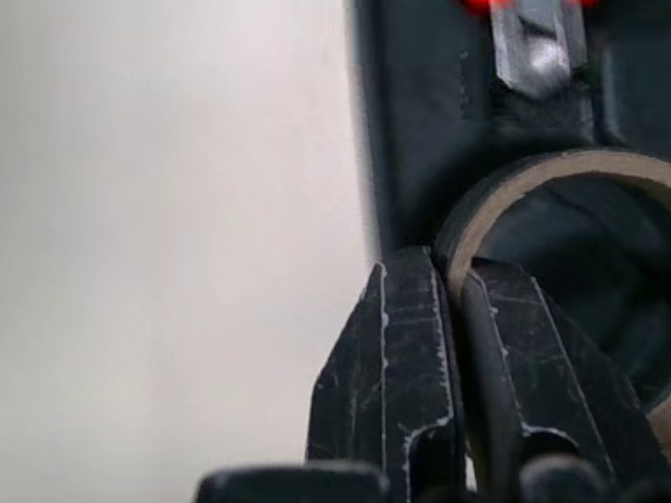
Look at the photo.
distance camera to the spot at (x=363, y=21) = 0.12 meters
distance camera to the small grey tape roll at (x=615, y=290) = 0.12 meters
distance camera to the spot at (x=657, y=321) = 0.12 meters
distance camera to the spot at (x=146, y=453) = 0.14 meters
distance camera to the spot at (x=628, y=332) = 0.12 meters
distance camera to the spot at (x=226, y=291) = 0.14 meters
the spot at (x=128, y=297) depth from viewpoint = 0.15 meters
